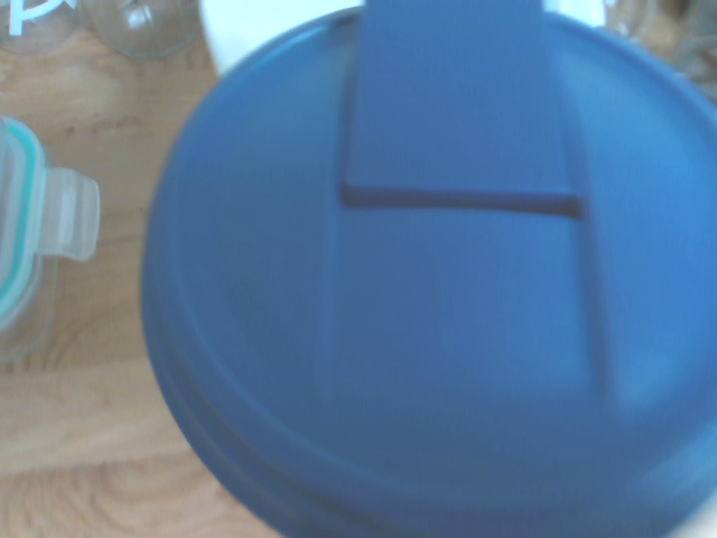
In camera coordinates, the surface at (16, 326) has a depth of 36.7 cm.
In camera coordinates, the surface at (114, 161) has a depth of 42.1 cm.
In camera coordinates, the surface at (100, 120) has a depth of 43.6 cm.
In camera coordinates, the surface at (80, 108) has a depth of 44.1 cm.
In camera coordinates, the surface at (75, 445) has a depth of 33.8 cm.
